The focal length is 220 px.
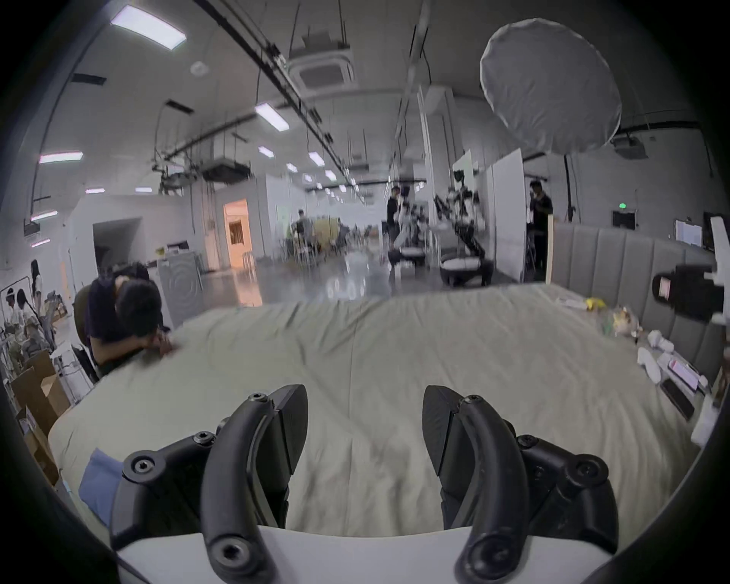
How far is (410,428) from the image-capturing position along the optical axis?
1.018 feet

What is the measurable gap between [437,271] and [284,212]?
19.281 ft

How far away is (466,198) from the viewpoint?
2.296 m

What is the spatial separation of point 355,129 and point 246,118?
397.2cm

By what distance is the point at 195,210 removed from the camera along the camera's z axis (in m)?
5.413

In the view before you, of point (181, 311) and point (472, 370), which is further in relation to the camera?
point (181, 311)

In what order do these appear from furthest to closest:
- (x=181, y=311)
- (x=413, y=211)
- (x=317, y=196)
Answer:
(x=317, y=196) → (x=413, y=211) → (x=181, y=311)

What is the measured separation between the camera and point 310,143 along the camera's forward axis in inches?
234.10

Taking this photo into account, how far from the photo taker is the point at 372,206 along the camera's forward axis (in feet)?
22.951

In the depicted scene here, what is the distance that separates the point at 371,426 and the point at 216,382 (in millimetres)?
401

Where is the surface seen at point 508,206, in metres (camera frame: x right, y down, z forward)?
(2.018, -1.220, 2.479)

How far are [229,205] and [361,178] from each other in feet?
15.468

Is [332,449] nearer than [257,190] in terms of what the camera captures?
Yes

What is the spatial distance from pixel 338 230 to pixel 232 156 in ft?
14.606

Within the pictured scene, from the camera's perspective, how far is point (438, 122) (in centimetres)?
468.9

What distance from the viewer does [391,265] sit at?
13.312ft

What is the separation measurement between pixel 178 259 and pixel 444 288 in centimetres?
326.1

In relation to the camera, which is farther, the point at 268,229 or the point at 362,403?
the point at 268,229

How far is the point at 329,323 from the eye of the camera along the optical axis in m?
0.760

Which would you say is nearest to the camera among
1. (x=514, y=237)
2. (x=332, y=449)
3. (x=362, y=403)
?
(x=332, y=449)

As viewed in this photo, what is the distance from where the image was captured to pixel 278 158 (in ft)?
20.814

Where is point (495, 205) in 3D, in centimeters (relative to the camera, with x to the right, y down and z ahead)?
(209.0, -141.1, 289.5)

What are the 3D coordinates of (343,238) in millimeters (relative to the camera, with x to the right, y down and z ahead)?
(-684, -1739, 6724)
